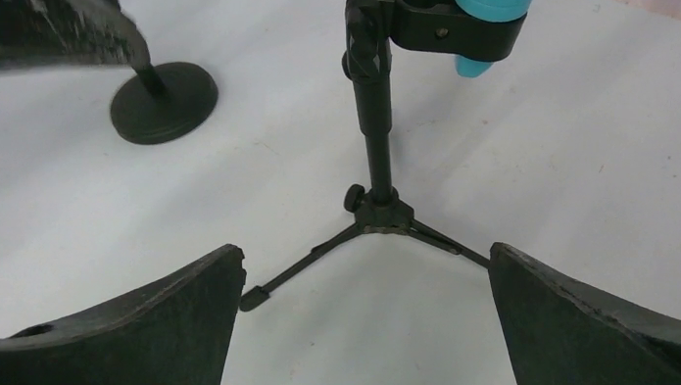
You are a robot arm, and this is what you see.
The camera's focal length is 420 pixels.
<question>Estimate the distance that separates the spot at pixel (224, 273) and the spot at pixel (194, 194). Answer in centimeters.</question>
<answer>26.8</answer>
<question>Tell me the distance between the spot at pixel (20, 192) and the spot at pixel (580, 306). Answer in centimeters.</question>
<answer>48.1</answer>
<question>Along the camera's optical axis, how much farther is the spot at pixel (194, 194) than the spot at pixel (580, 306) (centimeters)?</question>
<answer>29.6</answer>
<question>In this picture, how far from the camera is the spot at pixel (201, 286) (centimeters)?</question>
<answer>11.3</answer>
